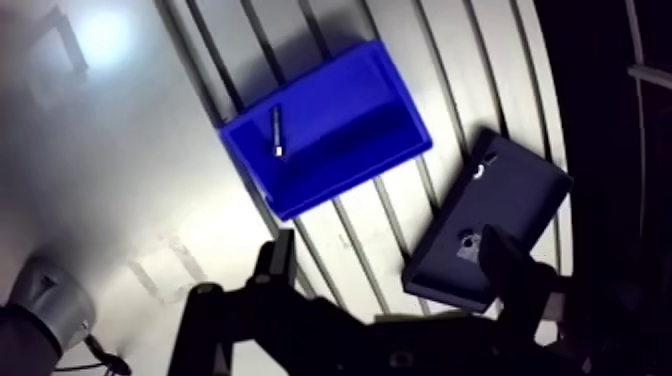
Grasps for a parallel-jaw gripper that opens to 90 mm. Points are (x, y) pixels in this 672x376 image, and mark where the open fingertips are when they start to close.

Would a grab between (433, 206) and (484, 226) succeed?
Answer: Yes

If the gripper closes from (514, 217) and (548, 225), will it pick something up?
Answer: Yes

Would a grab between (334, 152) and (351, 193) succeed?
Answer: Yes

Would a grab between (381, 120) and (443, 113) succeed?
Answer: Yes

